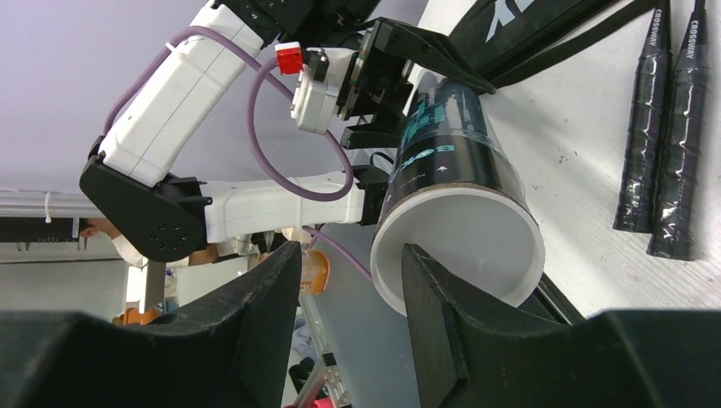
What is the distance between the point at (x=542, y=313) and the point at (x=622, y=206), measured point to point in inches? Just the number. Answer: 6.0
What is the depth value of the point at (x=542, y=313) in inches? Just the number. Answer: 16.4
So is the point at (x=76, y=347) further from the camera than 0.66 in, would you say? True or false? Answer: true
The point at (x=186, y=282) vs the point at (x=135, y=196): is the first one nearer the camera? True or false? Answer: false
